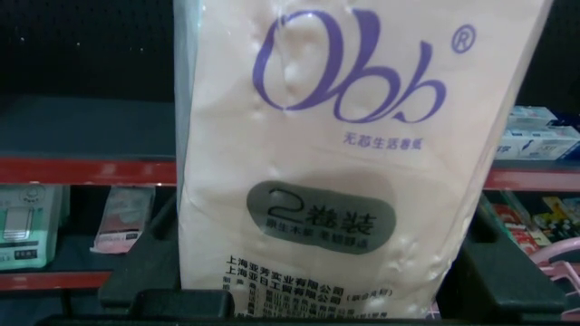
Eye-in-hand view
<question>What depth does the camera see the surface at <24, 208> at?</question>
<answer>approximately 27.8 inches</answer>
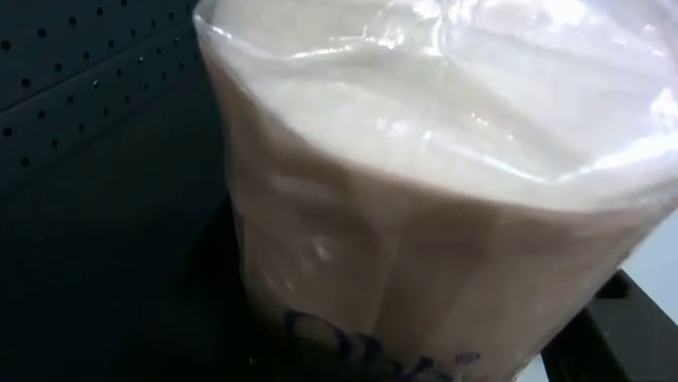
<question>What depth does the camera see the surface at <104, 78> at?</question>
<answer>approximately 13.0 inches</answer>
